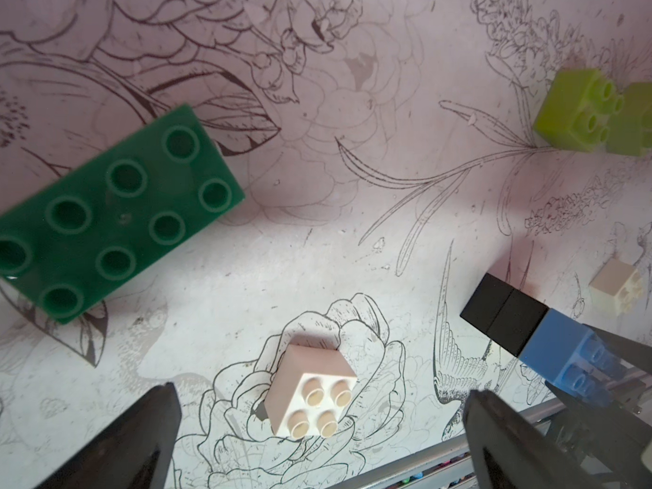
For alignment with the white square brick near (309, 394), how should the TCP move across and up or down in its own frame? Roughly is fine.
It's 7 mm left and 33 mm down in the gripper's frame.
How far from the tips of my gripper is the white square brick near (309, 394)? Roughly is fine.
Something like 44 mm.
